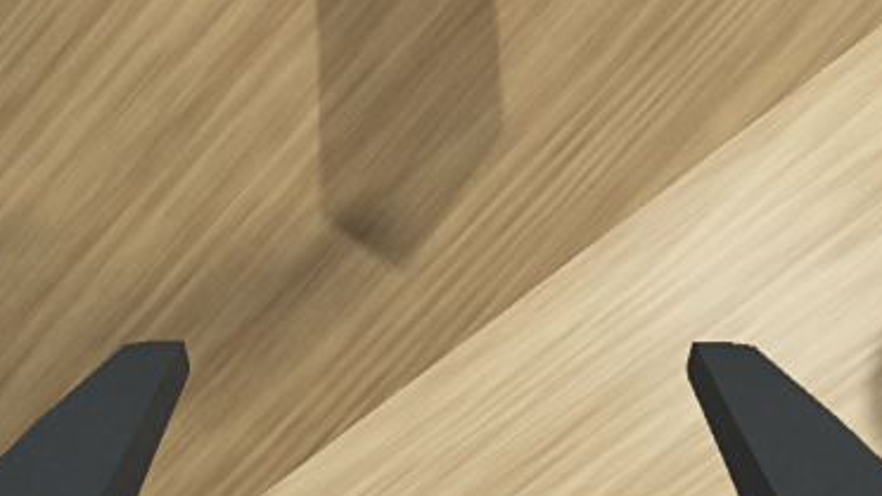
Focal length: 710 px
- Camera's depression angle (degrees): 85
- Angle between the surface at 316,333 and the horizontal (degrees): 0
